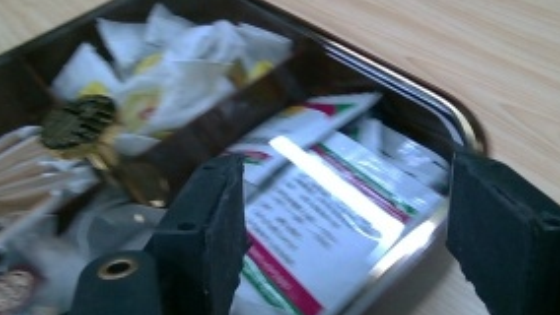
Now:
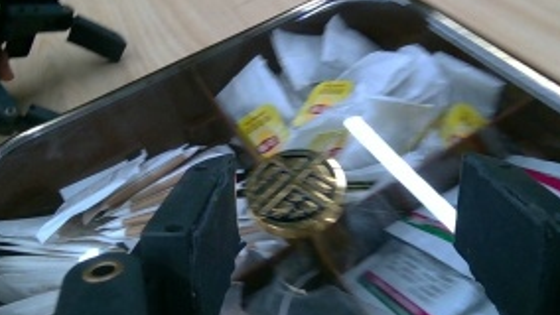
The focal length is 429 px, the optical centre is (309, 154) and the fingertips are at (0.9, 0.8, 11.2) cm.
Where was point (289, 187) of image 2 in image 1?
[76, 123]
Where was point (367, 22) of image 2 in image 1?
[189, 8]
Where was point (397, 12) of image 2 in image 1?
out of view
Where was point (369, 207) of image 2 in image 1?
[175, 145]
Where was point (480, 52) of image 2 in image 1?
[273, 18]
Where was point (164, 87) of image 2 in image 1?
out of view
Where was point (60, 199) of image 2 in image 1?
out of view
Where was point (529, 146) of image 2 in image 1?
[319, 89]
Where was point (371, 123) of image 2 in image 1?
[180, 81]
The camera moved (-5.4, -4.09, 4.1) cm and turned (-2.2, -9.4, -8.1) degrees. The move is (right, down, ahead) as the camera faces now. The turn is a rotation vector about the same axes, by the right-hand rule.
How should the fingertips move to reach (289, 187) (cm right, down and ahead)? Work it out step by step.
In image 1: (76, 123)
Lens distortion: small
With the camera's turn undone = (76, 123) rotated by (2.2, 9.4, 8.1) degrees = (167, 83)
Disparity in x = 167 - 289 = -122 px
Pixels from centre = 167 - 309 = -142 px
Depth = (focal length · move right - pixels from centre · move ahead) / disparity = (429 · (-5.4) - (-142) · 4.1) / (-122) = (-2316.6 - (-582.2)) / (-122) = -1734.4 / (-122) = 14.2 cm
Right of the camera = (x - centre x) · depth / focal length = (289 - 309) · 14.2 / 429 = -0.7 cm
Down from the camera = (y - centre y) · depth / focal length = (187 - 154) · 14.2 / 429 = 1.1 cm
Offset = (right, down, depth) - fingertips = (-0.7, 1.1, 14.2) - (0.9, 0.8, 11.2) = (-1.6, 0.3, 3.0) cm
Between the fingers? no
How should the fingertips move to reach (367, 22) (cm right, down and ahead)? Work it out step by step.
In image 1: (189, 8)
Lens distortion: small
With the camera's turn undone = (189, 8) rotated by (2.2, 9.4, 8.1) degrees = (283, -17)
Disparity in x = 283 - 367 = -84 px
Pixels from centre = 283 - 309 = -26 px
Depth = (focal length · move right - pixels from centre · move ahead) / disparity = (429 · (-5.4) - (-26) · 4.1) / (-84) = (-2316.6 - (-106.6)) / (-84) = -2210 / (-84) = 26.3 cm
Right of the camera = (x - centre x) · depth / focal length = (367 - 309) · 26.3 / 429 = 3.6 cm
Down from the camera = (y - centre y) · depth / focal length = (22 - 154) · 26.3 / 429 = -8.1 cm
Offset = (right, down, depth) - fingertips = (3.6, -8.1, 26.3) - (0.9, 0.8, 11.2) = (2.7, -8.9, 15.1) cm
Between the fingers? no
